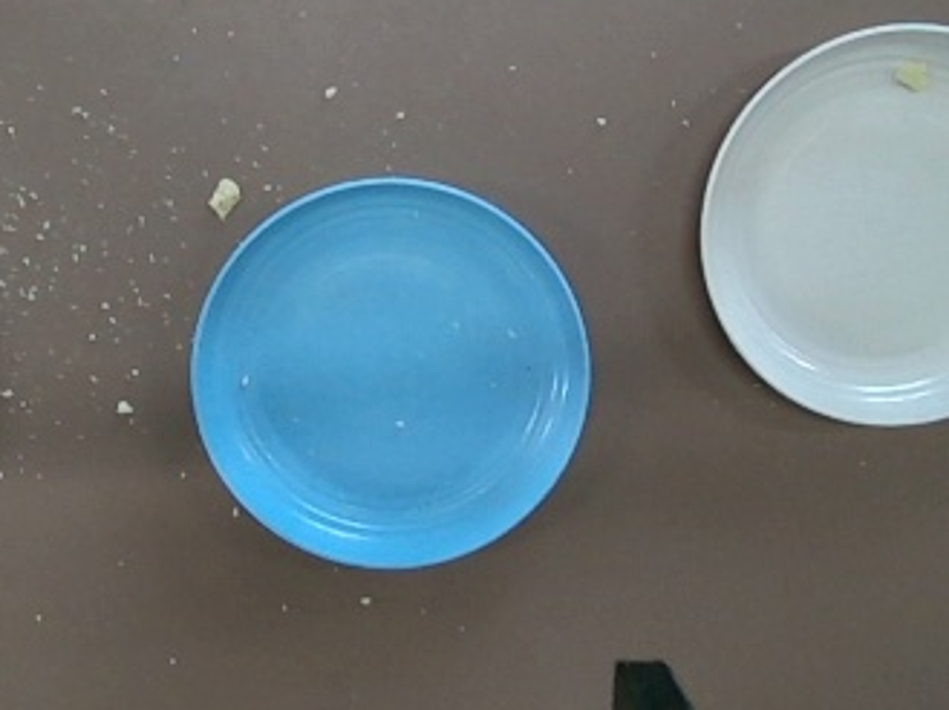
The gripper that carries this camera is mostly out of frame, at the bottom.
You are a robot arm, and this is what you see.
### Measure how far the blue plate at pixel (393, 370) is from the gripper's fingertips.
0.408 m

